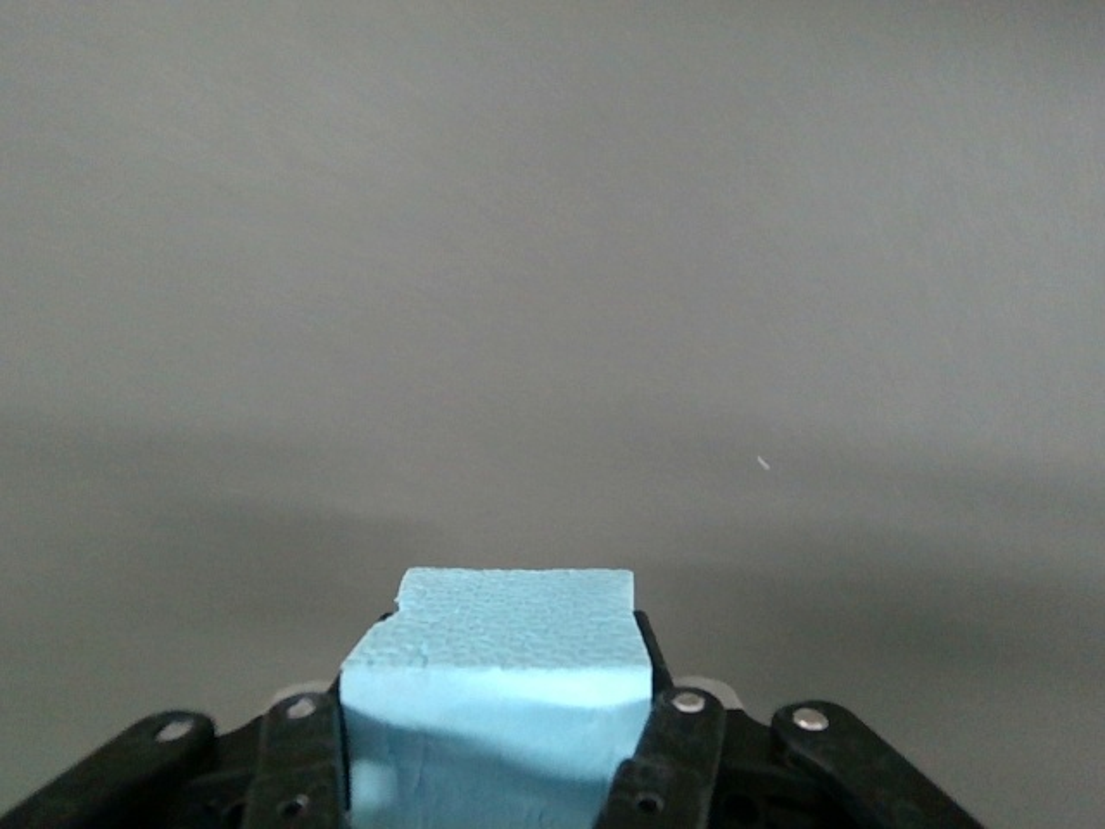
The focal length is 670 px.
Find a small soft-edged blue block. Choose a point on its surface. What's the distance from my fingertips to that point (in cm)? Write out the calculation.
Where the fingertips would meet: pixel (515, 675), depth ~ 16.4 cm
Small soft-edged blue block: pixel (496, 700), depth ~ 11.5 cm
Forward = object depth - fingertip depth = 11.5 - 16.4 = -4.9 cm
Right of the fingertips ~ 0.0 cm
Down from the fingertips ~ -1.4 cm
Distance = sqrt(forward**2 + right**2 + down**2) = sqrt((-4.9)**2 + 0.0**2 + (-1.4)**2) = 5.1 cm
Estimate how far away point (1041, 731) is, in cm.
38.3
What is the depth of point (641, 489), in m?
0.367
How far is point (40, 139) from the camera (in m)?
0.347
